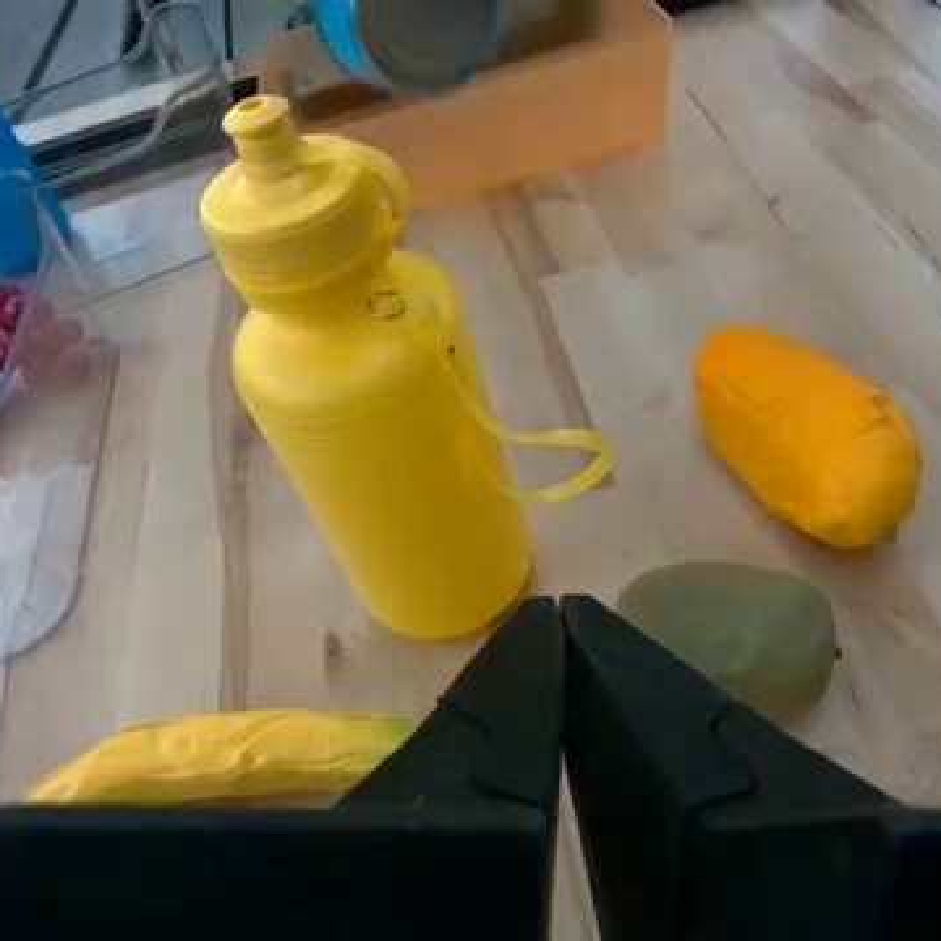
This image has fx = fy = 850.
Which way should the green fruit seen at (741, 618) slide to get closer to the centre of the photo, left or right? Format: JSON

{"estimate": "left"}

Which way, leftward or rightward in the camera's view, must the yellow bottle seen at (356, 369) be slid to knock into the green fruit seen at (741, 618)? Format: JSON

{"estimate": "rightward"}

